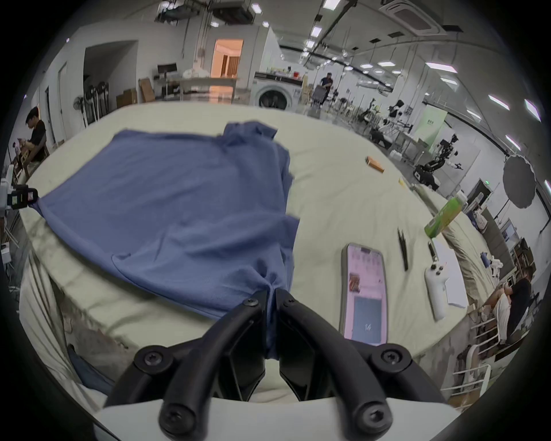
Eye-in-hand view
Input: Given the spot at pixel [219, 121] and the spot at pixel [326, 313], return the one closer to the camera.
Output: The spot at pixel [326, 313]
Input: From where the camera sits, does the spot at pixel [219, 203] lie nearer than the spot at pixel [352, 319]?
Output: No
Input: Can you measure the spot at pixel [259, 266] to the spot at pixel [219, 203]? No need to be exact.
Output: 160 millimeters
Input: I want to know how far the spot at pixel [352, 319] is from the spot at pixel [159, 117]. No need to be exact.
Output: 959 millimeters
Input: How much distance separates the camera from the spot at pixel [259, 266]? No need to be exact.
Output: 142 millimeters
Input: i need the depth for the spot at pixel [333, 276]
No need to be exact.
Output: 219 millimeters
